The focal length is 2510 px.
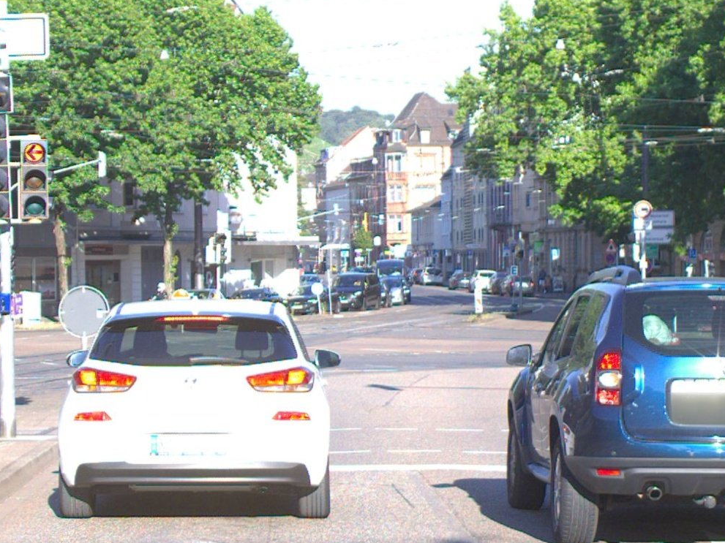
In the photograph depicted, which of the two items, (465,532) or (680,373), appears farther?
(465,532)

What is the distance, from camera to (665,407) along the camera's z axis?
14.2 metres

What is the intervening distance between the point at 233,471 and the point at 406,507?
231cm

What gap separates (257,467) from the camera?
15926mm

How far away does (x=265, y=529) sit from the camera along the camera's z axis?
1610 cm

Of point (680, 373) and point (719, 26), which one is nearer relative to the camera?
point (680, 373)

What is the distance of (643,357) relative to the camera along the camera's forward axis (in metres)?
14.2

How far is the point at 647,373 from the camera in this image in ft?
46.9

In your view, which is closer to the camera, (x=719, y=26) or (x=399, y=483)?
(x=399, y=483)

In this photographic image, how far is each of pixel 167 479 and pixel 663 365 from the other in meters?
3.51

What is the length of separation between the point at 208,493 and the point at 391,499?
281 centimetres

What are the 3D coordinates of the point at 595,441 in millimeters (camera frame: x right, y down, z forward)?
(1332, 965, 14320)

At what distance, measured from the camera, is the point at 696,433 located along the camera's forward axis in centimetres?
1418

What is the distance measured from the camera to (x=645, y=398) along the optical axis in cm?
1417

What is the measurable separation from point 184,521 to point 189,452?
874mm

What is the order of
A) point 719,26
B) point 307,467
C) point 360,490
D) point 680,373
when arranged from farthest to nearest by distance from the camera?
1. point 719,26
2. point 360,490
3. point 307,467
4. point 680,373

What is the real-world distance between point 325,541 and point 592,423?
199 cm

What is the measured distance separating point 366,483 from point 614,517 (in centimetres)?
573

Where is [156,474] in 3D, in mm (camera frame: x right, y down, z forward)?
(-1318, 1291, 15968)

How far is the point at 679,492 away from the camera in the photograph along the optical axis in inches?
569

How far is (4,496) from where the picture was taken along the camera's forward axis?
17.1 m

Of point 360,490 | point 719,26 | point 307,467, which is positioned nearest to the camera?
point 307,467

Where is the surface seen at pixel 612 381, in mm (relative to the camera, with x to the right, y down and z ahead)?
(1412, 621, 14171)
